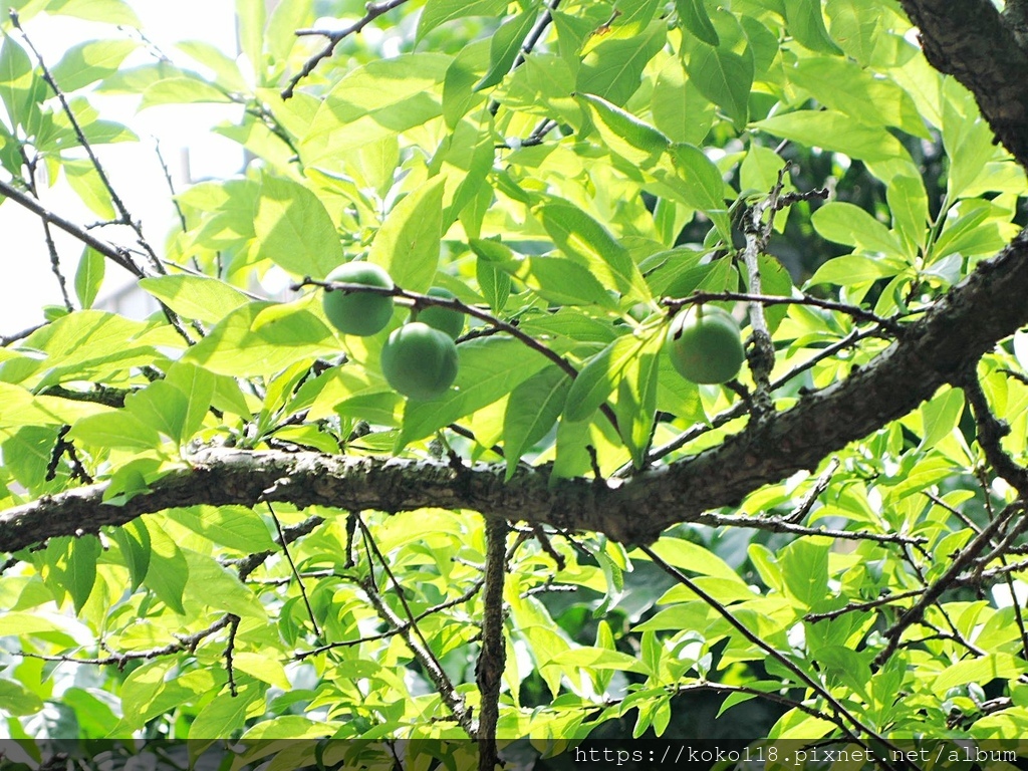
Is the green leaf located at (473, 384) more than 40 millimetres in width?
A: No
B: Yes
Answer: A
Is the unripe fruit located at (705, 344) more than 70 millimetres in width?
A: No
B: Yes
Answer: A
